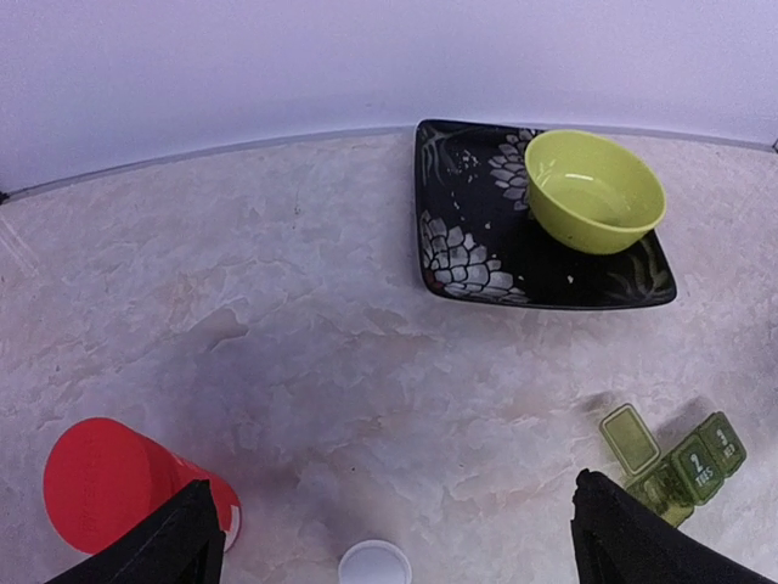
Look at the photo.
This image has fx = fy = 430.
TCP delta to the white cap at pixel 373,560 = Left: 0.8cm, down: 7.8cm and forward: 2.6cm.
required lateral move for the black tray at pixel 484,250 = Right.
the lime green bowl at pixel 596,195 side relative to gripper (left/right) = Right.
wrist-cam vertical offset from the gripper's centerline to the lime green bowl at pixel 596,195 = Up: 1.8cm.
